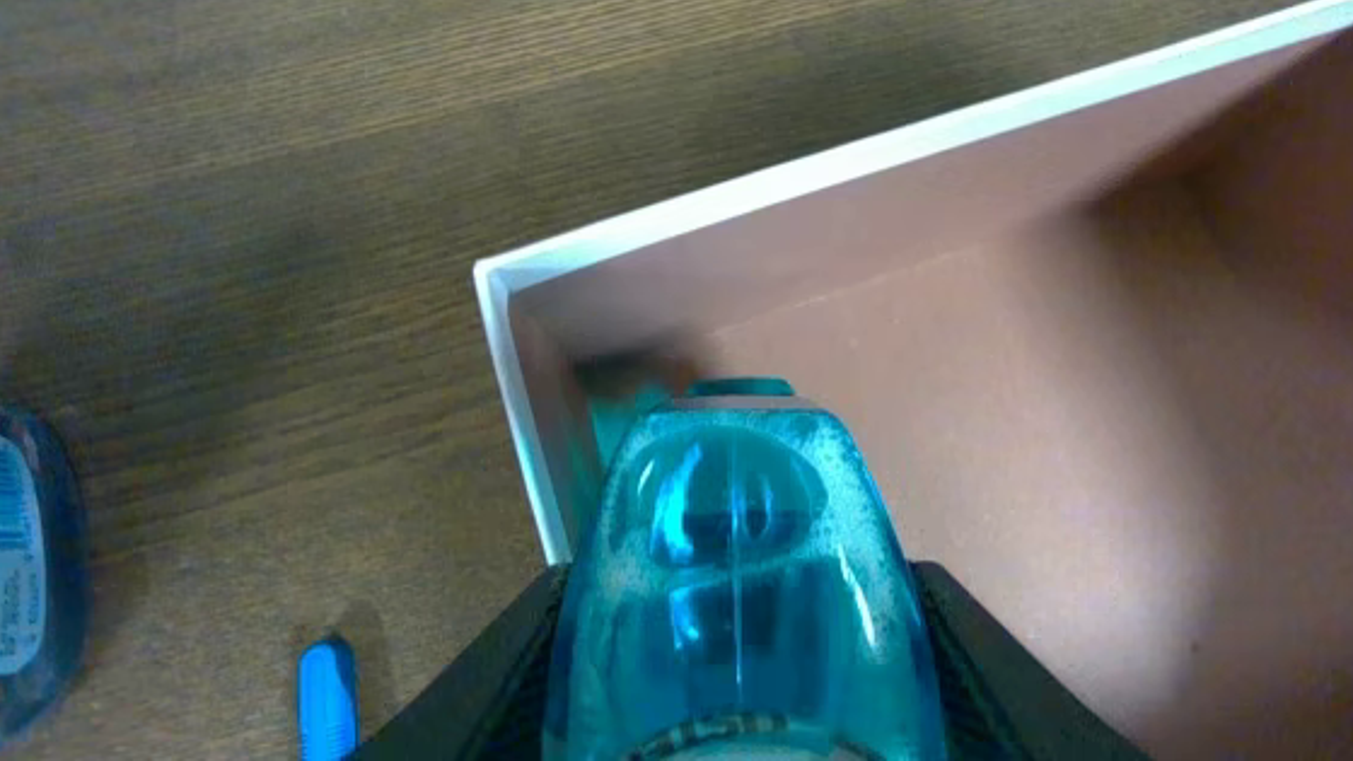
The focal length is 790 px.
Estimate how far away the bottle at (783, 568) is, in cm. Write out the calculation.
Actual size ~ 3.5 cm
Edge pixels: (573, 568), (907, 568)
Size in pixels = 907 - 573 = 334 px
Distance from the camera = focal length * actual size / size in pixels = 790 * 3.5 / 334 = 8.3 cm
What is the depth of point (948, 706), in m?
0.075
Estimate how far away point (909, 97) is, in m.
0.245
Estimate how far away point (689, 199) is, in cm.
14.1
